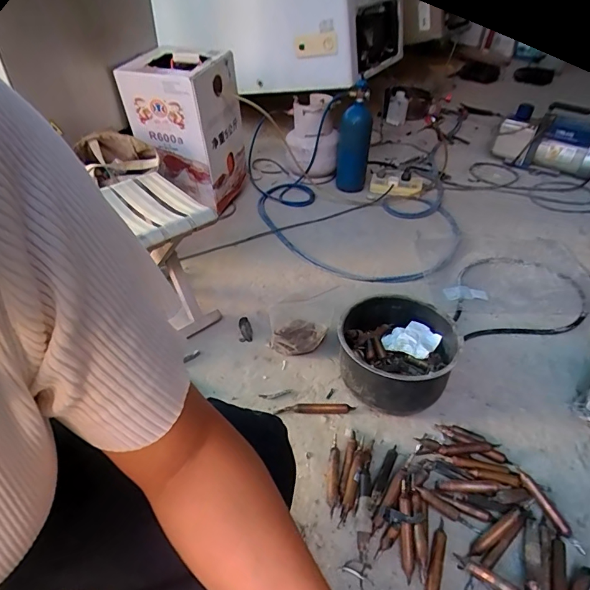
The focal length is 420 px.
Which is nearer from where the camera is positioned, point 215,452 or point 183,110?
point 215,452

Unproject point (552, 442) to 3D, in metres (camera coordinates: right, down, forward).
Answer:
(0.477, 0.274, 0.771)

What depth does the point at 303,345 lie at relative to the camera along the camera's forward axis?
2.959 ft

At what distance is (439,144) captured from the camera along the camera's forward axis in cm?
161.7

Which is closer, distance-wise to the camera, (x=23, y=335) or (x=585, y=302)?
(x=23, y=335)

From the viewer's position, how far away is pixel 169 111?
1.092 meters

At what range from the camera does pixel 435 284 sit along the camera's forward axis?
3.567ft

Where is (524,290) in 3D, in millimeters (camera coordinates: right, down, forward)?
(617, -13, 1116)

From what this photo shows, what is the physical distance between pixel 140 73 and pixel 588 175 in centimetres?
156.9

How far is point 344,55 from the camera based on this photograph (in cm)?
136.2

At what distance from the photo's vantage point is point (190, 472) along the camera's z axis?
0.289 meters

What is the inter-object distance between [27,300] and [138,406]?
0.324 feet

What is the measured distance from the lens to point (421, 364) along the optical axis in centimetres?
83.6

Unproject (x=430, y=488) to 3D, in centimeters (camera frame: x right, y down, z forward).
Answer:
(23.1, 32.9, 70.7)

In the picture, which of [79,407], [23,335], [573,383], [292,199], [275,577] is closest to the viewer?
[23,335]

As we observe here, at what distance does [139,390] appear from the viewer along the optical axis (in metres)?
0.237

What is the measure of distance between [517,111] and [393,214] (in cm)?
63.3

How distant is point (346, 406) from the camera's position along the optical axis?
0.823 meters

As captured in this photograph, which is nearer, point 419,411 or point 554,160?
point 419,411

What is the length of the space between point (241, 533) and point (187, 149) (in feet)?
3.541

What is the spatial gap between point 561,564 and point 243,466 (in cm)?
60.7

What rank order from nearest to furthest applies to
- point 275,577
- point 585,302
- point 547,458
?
point 275,577 < point 547,458 < point 585,302

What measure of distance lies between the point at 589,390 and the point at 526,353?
0.149 m
